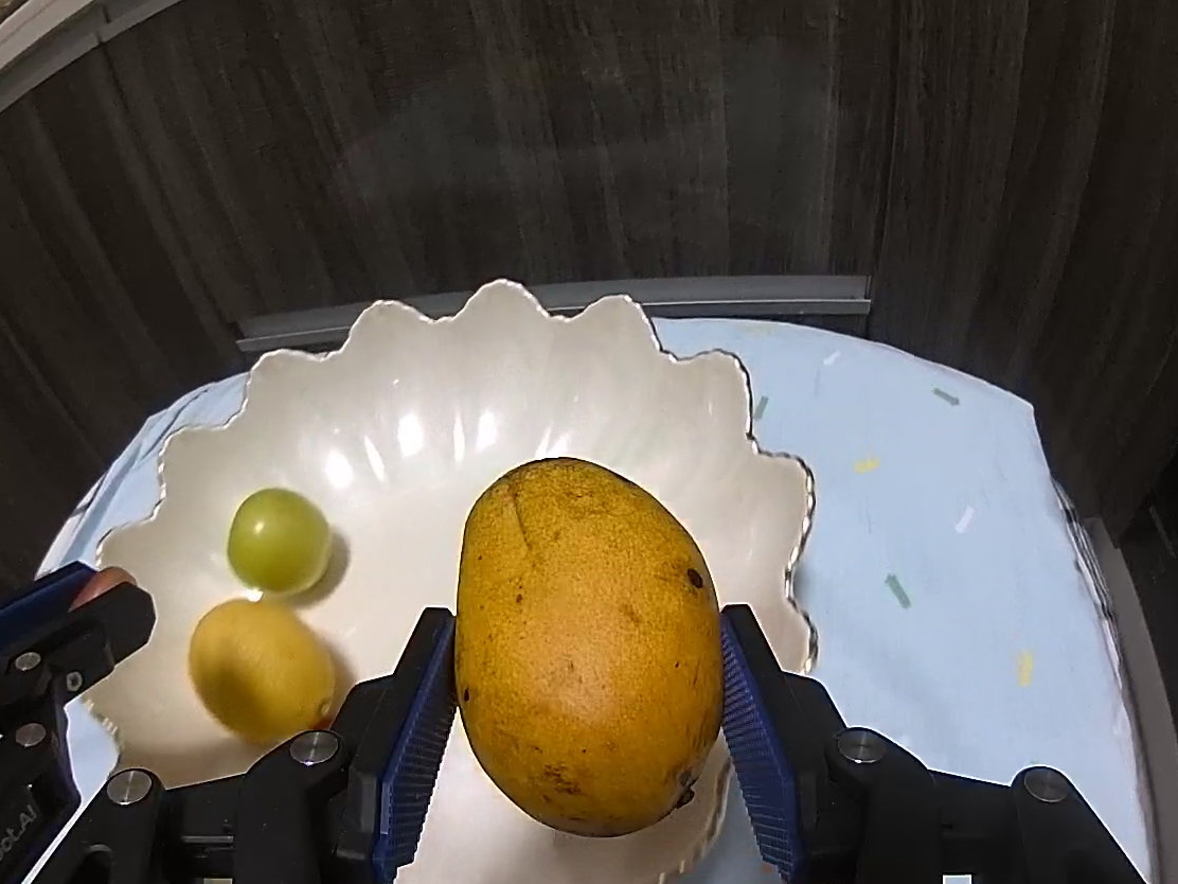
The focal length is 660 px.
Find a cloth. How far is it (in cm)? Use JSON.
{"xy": [947, 516], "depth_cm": 25.7}
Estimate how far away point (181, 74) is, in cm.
37.8
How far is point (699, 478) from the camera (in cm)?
25.5
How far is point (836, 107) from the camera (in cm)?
37.6
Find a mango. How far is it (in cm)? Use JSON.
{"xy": [589, 643], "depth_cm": 9.8}
